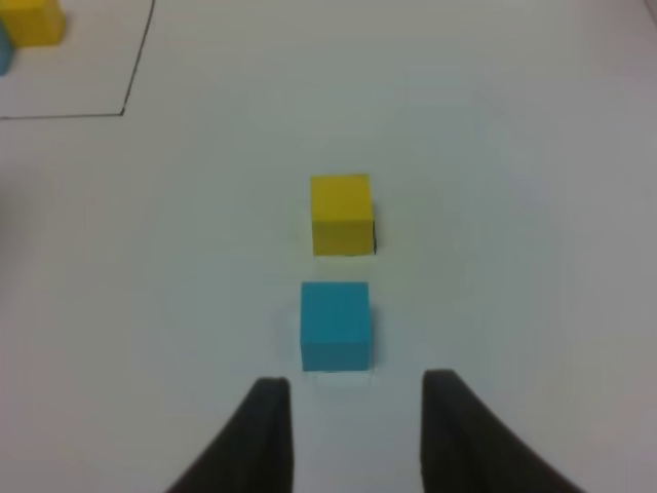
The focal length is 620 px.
1. Sweeping upward from the bottom border of the picture, would the sky-blue cube at column 336, row 325 be reached after the yellow cube at column 340, row 214?
no
2. Ranking the objects by how close they appear to the image's bottom edge, closest first, does the sky-blue cube at column 336, row 325 rank above the yellow cube at column 340, row 214?
yes
